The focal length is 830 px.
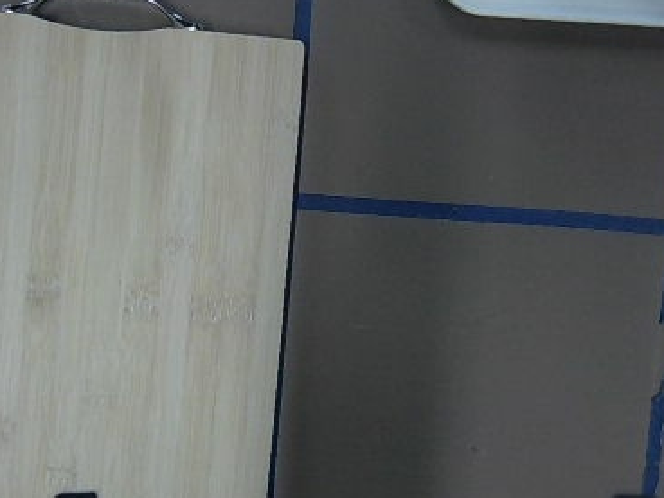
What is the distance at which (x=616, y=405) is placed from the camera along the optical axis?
20.93 inches

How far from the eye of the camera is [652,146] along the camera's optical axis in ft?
1.705

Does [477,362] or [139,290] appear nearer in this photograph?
[139,290]

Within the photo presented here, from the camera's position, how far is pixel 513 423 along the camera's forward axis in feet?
1.730

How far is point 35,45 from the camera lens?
0.473m

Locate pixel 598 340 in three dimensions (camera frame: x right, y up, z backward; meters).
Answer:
(0.164, -0.056, -0.527)

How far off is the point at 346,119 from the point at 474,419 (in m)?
0.202

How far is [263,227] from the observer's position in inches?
19.36

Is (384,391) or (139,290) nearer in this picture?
(139,290)

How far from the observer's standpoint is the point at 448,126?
0.508 metres

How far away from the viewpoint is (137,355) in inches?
19.29

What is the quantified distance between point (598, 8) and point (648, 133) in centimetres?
8.3

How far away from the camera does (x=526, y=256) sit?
0.518 metres

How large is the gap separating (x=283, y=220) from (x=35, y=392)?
7.03 inches

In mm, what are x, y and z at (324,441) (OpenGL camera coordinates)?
(-5, -119, -519)

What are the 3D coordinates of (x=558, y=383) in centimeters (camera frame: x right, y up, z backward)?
(14.0, -8.3, -52.7)

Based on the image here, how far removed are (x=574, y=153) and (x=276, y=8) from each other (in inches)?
7.95

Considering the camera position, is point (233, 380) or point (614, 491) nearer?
point (233, 380)

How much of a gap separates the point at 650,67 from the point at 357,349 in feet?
0.816

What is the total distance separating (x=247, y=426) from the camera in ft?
1.645

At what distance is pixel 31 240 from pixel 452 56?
0.898 feet
